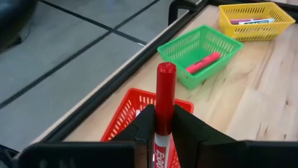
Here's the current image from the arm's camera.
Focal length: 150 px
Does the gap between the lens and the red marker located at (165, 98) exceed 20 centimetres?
no
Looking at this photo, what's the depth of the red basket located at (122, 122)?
roughly 24.9 centimetres
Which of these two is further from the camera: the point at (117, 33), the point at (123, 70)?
the point at (117, 33)
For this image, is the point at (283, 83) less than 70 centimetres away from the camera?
yes
